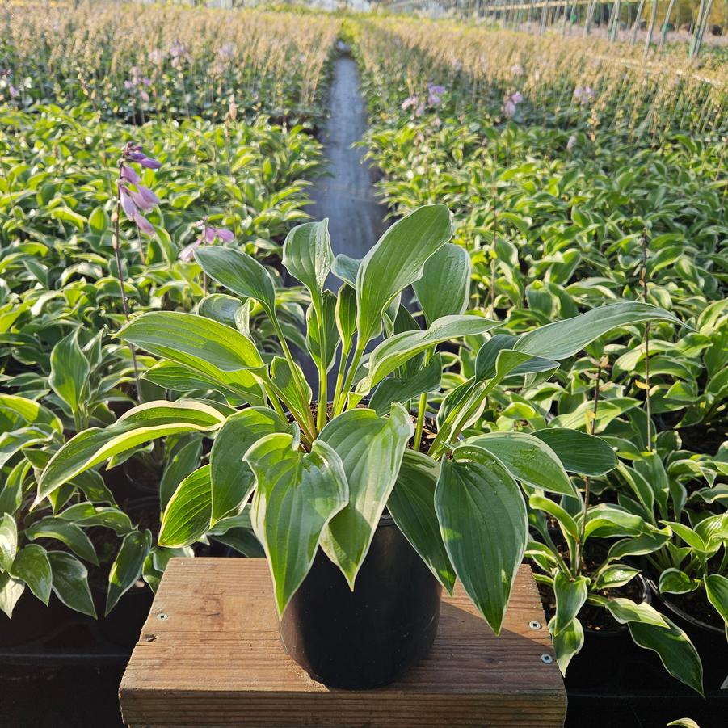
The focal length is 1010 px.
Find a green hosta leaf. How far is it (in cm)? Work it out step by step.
Position in the image: (481, 527)
Edges: (469, 446), (499, 630)
Span in pixels = √((499 − 469)² + (630 − 446)²) = 186 px
True span ≈ 16.7 cm
Distance from the camera = focal length × true span / span in pixels = 1010 × 16.7 / 186 = 90.7 cm
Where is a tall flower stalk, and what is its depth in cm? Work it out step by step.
Position in the image: (132, 212)
Edges: (135, 145), (137, 397)
Span in pixels = √((137 − 135)² + (397 − 145)²) = 252 px
True span ≈ 39.3 cm
Distance from the camera = focal length × true span / span in pixels = 1010 × 39.3 / 252 = 157.5 cm
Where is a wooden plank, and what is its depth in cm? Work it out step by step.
Position in the image: (271, 691)
Edges: (136, 652), (559, 678)
Span in pixels = √((559 − 136)² + (678 − 652)²) = 424 px
True span ≈ 44.8 cm
Distance from the camera = focal length × true span / span in pixels = 1010 × 44.8 / 424 = 106.7 cm
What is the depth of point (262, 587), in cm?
118.1
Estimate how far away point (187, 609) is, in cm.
114.3
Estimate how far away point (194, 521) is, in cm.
99.1
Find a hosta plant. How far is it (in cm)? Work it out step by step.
Position in the image: (351, 418)
Edges: (75, 437), (676, 321)
Span in pixels = √((676 − 75)² + (437 − 321)²) = 612 px
True span ≈ 59.6 cm
Distance from the camera = focal length × true span / span in pixels = 1010 × 59.6 / 612 = 98.4 cm
